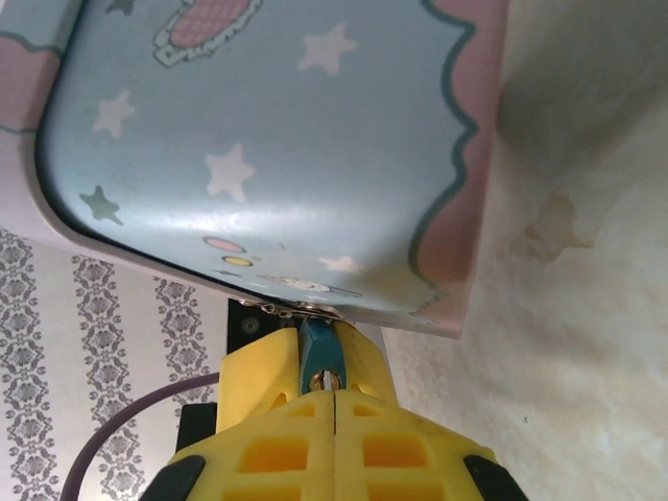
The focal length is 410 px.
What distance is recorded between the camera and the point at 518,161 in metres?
0.198

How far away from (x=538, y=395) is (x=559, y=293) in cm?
7.1

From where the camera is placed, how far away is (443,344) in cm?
37.3

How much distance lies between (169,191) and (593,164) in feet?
0.497

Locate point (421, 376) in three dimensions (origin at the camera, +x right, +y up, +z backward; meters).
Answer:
(0.102, -0.142, -0.479)

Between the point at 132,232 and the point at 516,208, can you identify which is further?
the point at 516,208

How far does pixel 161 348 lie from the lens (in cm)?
71.0

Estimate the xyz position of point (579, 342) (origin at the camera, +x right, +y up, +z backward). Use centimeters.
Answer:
(10.8, -3.9, -18.0)

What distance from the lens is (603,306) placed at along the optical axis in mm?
161

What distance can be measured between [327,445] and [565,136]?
154 mm

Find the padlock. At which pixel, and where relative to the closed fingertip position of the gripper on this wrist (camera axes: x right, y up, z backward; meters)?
[318,358], offset (-0.005, 0.009, -0.013)

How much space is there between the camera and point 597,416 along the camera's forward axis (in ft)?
0.584

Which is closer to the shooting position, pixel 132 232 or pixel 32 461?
pixel 132 232

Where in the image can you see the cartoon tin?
[262,137]

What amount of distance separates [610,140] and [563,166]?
0.087 ft

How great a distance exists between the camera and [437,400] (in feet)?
1.407

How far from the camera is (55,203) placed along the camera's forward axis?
0.067 meters

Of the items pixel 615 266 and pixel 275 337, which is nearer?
pixel 275 337

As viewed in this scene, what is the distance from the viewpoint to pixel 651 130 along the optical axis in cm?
12.5
